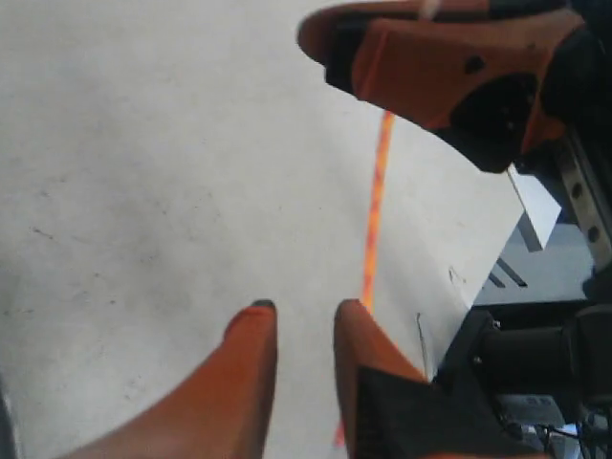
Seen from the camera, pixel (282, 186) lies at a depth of 359 millimeters.
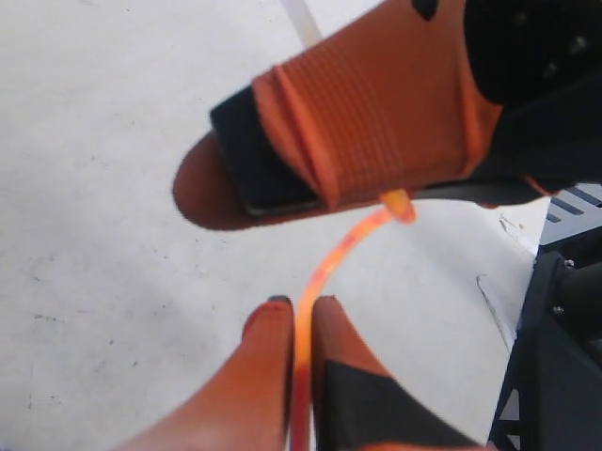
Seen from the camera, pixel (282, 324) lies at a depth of 96 millimeters.
